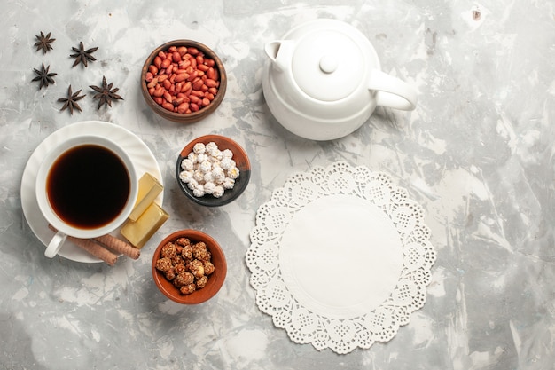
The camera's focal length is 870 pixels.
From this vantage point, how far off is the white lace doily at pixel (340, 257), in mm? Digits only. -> 947
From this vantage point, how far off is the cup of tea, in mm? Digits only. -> 885
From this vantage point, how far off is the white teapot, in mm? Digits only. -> 855
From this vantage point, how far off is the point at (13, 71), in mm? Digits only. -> 951
